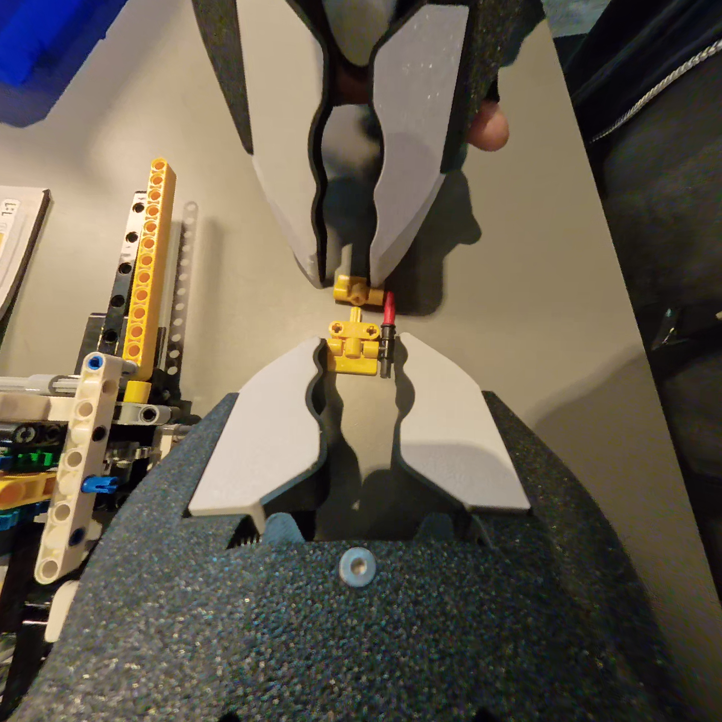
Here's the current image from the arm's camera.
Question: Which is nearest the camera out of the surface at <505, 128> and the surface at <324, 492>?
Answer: the surface at <324, 492>

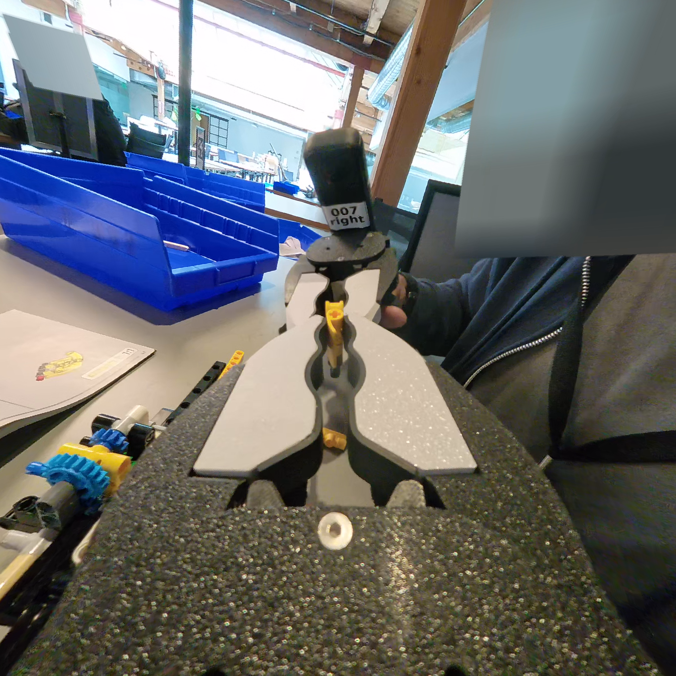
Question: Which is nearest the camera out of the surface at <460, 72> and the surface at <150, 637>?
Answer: the surface at <150, 637>

